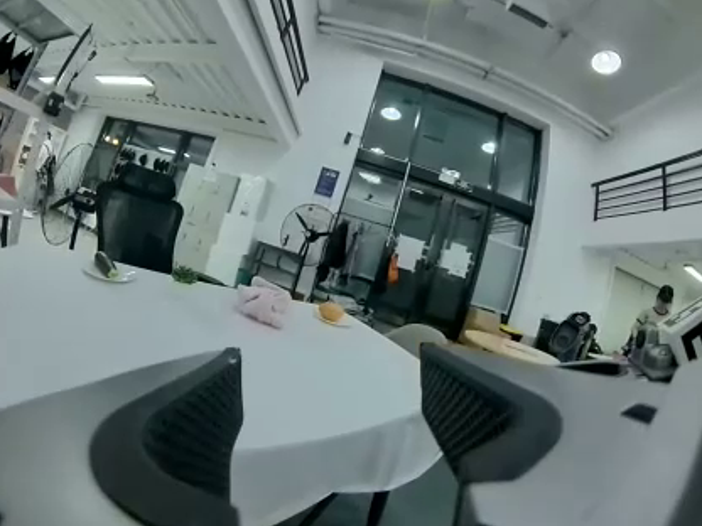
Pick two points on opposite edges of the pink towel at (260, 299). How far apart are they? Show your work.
True size ≈ 14.3 cm
Edges: (239, 291), (286, 310)
Size in pixels = √((286 − 239)² + (310 − 291)²) = 51 px
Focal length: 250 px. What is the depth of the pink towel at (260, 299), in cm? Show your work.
Distance from the camera = focal length × true size / size in pixels = 250 × 14.3 / 51 = 70.1 cm
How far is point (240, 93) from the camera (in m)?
3.176
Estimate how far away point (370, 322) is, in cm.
353.0
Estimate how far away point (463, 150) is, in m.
4.204
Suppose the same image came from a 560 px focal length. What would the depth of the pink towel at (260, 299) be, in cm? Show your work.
Distance from the camera = focal length × true size / size in pixels = 560 × 14.3 / 51 = 157.0 cm
